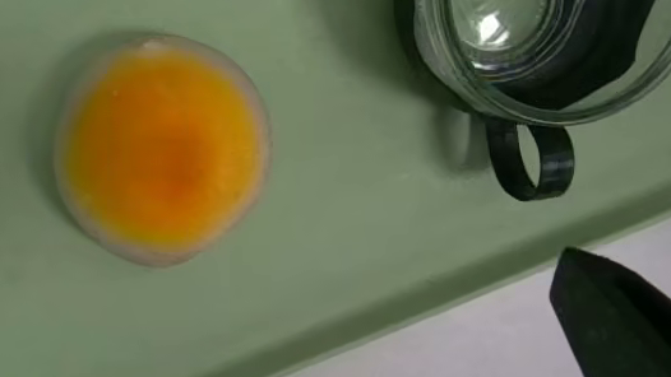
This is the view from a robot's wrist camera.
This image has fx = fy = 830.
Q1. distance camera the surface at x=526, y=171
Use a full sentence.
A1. The camera is separated from the surface at x=526, y=171 by 27.0 centimetres.

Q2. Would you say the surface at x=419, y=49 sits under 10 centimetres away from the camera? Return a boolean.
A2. False

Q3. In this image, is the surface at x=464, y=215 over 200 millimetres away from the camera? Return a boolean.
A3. True

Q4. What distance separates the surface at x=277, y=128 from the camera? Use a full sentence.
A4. The estimated depth of the surface at x=277, y=128 from the camera is 27.0 centimetres.

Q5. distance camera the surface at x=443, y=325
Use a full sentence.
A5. The surface at x=443, y=325 appears at a camera distance of 29.6 centimetres.

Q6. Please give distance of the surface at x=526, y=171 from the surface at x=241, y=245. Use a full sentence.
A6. The distance of the surface at x=526, y=171 from the surface at x=241, y=245 is about 9.1 centimetres.

